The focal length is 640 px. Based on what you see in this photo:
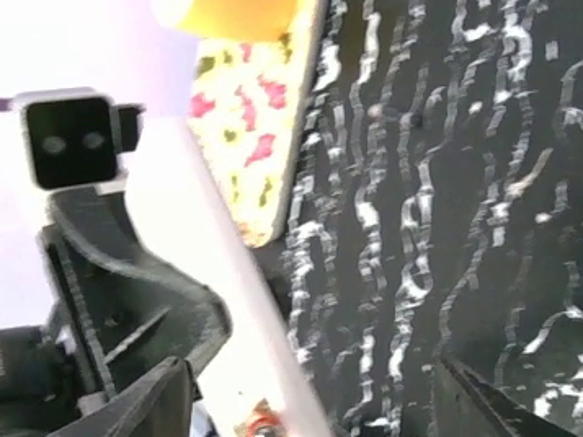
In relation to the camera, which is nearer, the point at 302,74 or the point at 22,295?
the point at 302,74

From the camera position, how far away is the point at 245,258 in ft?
0.685

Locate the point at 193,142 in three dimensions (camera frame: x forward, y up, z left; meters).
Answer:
(0.228, 0.026, 0.034)

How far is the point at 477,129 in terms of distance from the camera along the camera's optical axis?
0.413 metres

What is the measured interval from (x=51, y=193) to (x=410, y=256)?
25.0cm

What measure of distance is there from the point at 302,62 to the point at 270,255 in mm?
177

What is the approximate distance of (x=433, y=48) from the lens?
453mm

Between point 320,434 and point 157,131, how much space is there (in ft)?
0.382

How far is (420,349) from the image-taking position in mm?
438

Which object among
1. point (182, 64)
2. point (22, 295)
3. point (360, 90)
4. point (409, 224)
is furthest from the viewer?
point (182, 64)

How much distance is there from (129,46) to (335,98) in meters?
0.297

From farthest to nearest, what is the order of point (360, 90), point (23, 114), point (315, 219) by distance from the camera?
point (315, 219), point (360, 90), point (23, 114)

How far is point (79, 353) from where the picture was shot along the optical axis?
27.0 cm

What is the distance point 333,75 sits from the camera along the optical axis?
54.9 cm

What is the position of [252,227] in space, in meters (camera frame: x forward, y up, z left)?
(0.638, -0.010, 0.038)

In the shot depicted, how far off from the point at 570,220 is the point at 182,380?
0.929ft

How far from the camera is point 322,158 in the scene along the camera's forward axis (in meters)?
0.554

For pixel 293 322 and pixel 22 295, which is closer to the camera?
pixel 293 322

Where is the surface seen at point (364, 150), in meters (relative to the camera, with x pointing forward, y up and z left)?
(0.507, 0.052, -0.058)

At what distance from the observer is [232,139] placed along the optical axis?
0.682 meters

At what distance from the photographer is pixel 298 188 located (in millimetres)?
583

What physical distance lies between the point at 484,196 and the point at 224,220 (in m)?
0.237

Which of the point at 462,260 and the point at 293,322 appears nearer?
the point at 462,260
